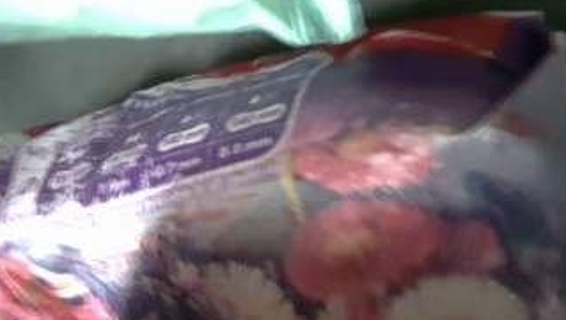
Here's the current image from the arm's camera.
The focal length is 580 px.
Question: what's the real distance the point at (167,210) to the point at (87,11)
Answer: 1.2 inches

Question: From the viewpoint of this shot, is the point at (254,178) under 5 inches away? (Y/N)
Answer: Y

Question: delta depth the point at (20,59) vs the point at (334,143)?
Answer: 2.3 inches

Question: Who's closer to the camera, the point at (455,258) or the point at (87,11)?
Answer: the point at (455,258)

Question: How far is the point at (513,137) from me, looking through this camera?
Answer: 2.5 inches

